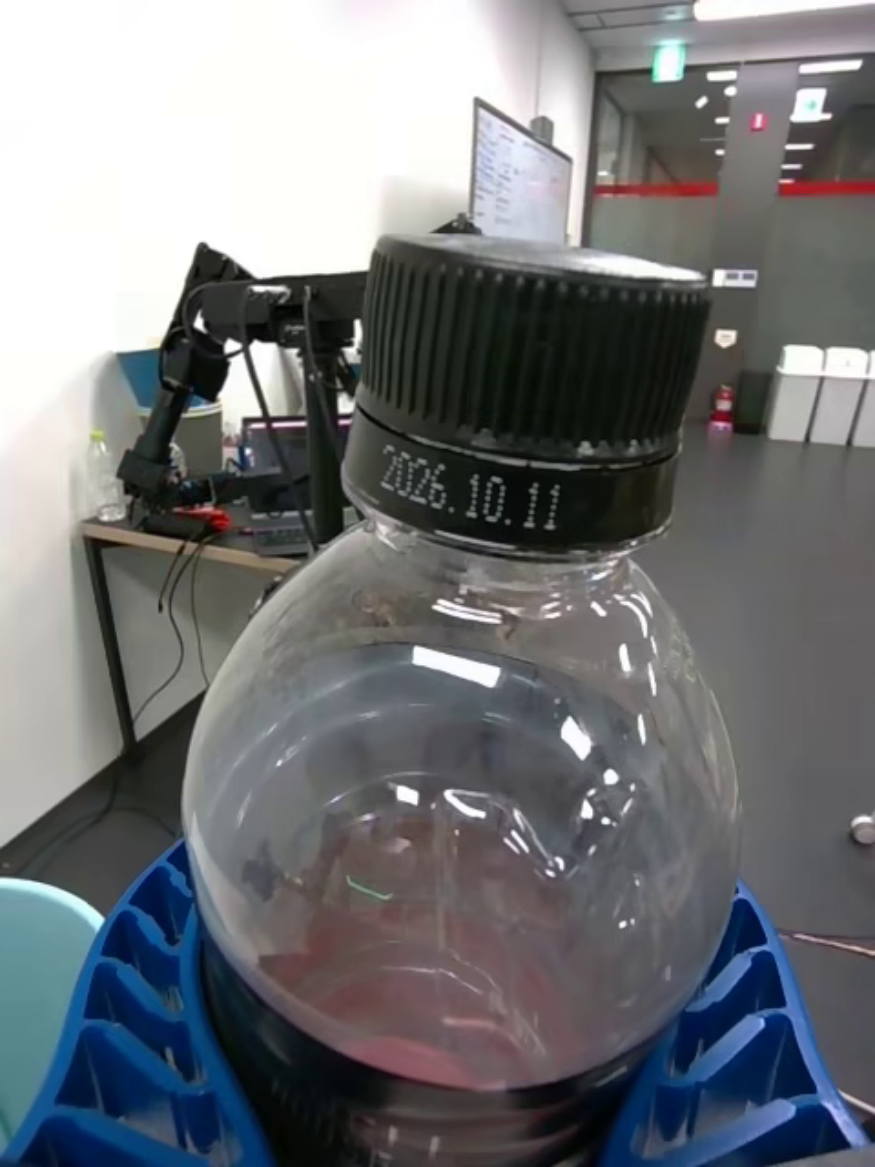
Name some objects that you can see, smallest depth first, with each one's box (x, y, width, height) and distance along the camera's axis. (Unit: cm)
- laptop: [242, 416, 113, 140]; 153.9 cm
- red object: [175, 505, 57, 27]; 156.4 cm
- whiteboard: [470, 98, 102, 146]; 328.8 cm
- green exit sign: [653, 42, 32, 42]; 511.4 cm
- red object: [751, 113, 18, 18]; 515.3 cm
- white trash bin: [809, 348, 61, 97]; 527.2 cm
- white trash bin: [766, 345, 58, 96]; 545.7 cm
- red fire extinguisher: [709, 385, 27, 47]; 591.5 cm

